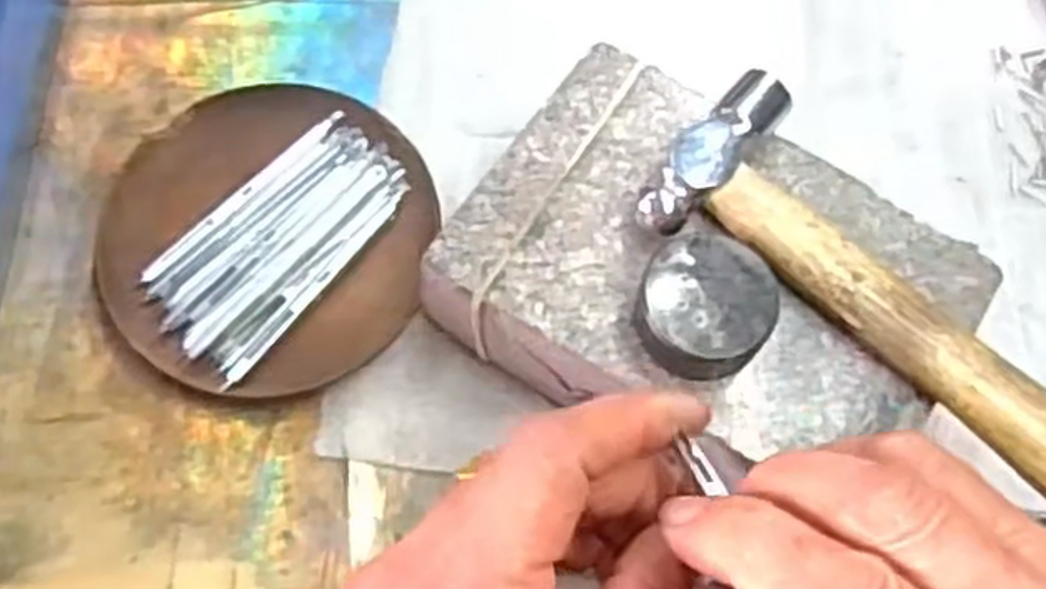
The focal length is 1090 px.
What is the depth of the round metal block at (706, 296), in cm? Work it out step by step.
Opposite edges: (706, 229), (706, 381)
Actual size ≈ 4.4 cm
Size in the image = 381 − 229 = 152 px
Depth = focal length × actual size ÷ size in the image = 1090 × 4.4 ÷ 152 = 31.6 cm
